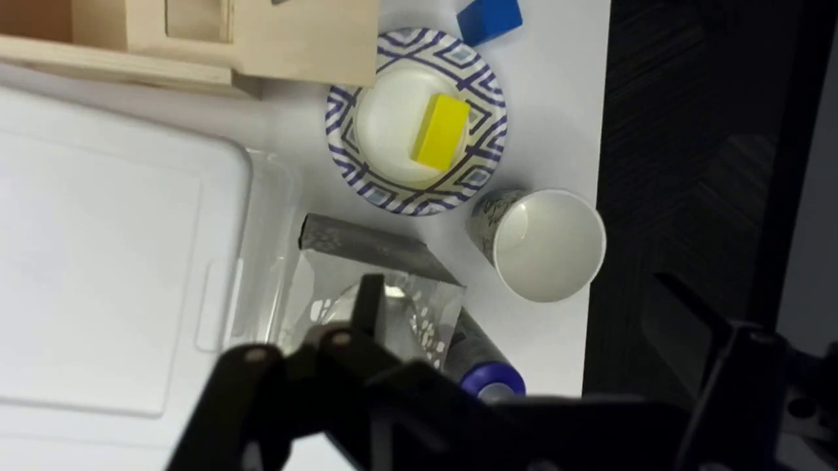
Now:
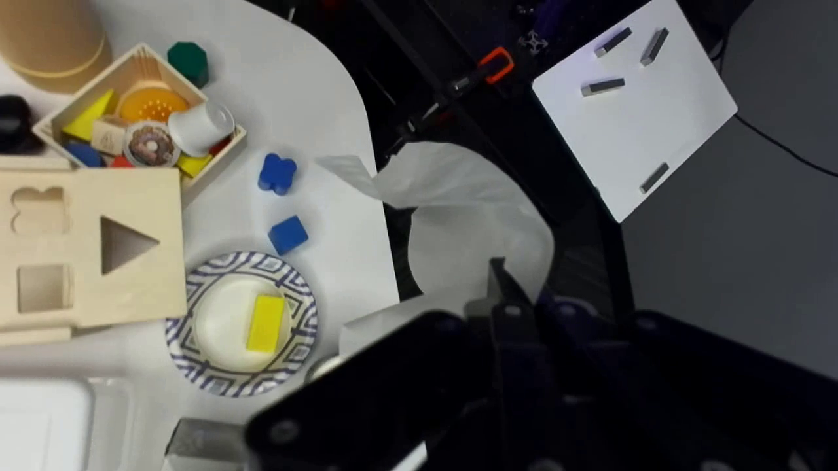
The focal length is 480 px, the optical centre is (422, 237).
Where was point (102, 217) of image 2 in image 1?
out of view
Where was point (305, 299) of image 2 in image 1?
[495, 111]
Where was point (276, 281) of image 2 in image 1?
[460, 81]
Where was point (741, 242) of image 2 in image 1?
out of view
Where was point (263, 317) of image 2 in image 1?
[442, 123]
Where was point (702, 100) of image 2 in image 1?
out of view
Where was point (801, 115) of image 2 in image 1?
out of view
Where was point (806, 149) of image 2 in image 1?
out of view
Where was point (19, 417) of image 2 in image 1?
[167, 177]
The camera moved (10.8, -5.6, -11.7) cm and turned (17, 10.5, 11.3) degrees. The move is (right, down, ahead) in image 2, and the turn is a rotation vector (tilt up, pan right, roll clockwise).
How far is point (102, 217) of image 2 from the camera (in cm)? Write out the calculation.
In image 1: out of view, so can't triangulate
Depth by eye ≈ 38.9 cm
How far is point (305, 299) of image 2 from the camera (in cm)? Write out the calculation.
In image 1: (495, 111)
Lens distortion: small
With the camera's turn undone = (495, 111) rotated by (-17, -10.5, -11.3) degrees = (394, 253)
Disparity in x = 394 - 305 = 89 px
Pixels from centre = 394 - 422 = -28 px
Depth = (focal length · move right - pixels from centre · move ahead) / disparity = (480 · 10.8 - (-28) · (-11.7)) / 89 = (5184 - 327.6) / 89 = 4856.4 / 89 = 54.6 cm
